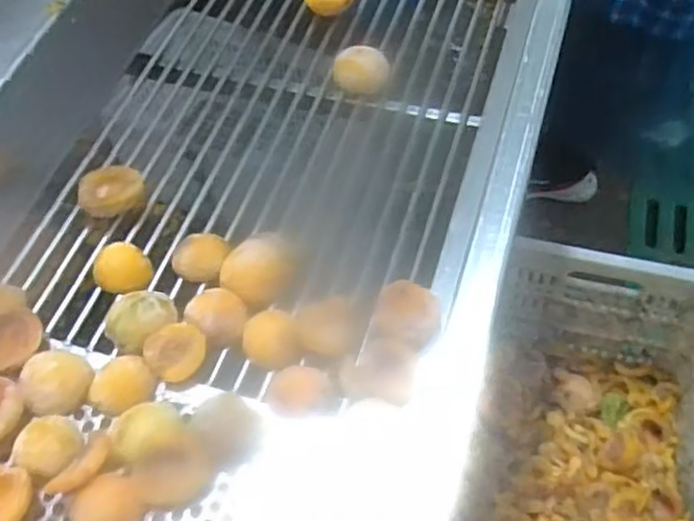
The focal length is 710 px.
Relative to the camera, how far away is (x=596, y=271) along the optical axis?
3.499 ft

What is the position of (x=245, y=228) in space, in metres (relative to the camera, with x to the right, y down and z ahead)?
(-0.105, -0.033, 0.735)

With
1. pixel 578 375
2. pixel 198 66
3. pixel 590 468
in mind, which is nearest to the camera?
pixel 198 66

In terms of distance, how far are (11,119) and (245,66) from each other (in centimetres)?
27.8

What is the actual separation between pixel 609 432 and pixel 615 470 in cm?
5.8

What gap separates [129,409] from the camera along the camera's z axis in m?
0.596

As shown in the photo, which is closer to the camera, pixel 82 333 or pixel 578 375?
pixel 82 333

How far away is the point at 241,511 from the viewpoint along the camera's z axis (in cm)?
57.0

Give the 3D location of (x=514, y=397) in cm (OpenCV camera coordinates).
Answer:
(28.4, 23.1, 118.9)

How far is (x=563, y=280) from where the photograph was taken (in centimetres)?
108.6

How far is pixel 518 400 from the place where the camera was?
1181mm

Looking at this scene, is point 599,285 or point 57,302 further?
point 599,285

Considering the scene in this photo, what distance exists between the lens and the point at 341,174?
764mm

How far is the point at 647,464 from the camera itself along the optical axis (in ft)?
3.397

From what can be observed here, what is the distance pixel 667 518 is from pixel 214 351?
69.6cm

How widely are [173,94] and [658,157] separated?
145.4cm

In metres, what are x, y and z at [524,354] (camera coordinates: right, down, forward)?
(0.311, 0.164, 1.229)

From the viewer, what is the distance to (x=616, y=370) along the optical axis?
1.149m

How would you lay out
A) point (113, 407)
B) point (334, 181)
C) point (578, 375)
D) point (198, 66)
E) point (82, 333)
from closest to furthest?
point (113, 407) < point (82, 333) < point (334, 181) < point (198, 66) < point (578, 375)

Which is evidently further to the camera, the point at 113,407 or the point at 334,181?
the point at 334,181

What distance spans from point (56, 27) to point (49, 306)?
11.64 inches

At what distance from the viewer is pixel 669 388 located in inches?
44.62

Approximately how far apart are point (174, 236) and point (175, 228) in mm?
12
